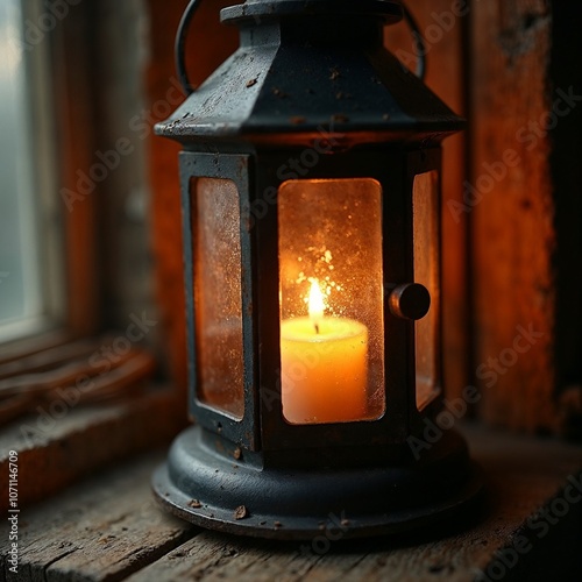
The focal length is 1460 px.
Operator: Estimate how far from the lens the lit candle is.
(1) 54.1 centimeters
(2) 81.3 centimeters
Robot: (2) 81.3 centimeters
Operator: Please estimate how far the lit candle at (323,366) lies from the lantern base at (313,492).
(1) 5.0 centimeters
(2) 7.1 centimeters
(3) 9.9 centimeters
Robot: (2) 7.1 centimeters
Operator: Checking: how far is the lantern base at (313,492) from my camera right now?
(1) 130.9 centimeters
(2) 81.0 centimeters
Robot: (2) 81.0 centimeters
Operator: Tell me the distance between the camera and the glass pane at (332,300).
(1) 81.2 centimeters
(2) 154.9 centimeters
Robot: (1) 81.2 centimeters
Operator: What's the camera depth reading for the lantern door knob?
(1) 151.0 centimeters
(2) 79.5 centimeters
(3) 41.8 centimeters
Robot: (2) 79.5 centimeters
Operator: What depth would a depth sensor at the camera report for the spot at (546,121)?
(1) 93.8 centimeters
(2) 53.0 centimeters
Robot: (1) 93.8 centimeters
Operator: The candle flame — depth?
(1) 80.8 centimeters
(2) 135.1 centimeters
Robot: (1) 80.8 centimeters
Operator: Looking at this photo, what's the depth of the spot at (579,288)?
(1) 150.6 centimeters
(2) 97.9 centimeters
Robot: (2) 97.9 centimeters
